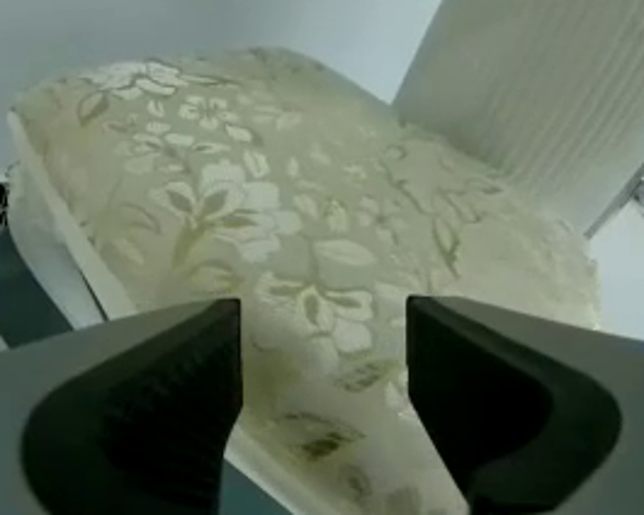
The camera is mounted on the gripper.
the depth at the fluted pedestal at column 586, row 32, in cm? I'd estimate 20.0 cm.
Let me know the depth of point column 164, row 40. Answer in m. About 0.399 m from the camera.
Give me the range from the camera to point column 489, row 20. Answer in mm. Around 243 mm.
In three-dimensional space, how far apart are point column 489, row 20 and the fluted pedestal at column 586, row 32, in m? Roughly 0.082 m.
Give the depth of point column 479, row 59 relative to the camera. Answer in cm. Approximately 26.6 cm.
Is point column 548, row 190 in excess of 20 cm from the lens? yes
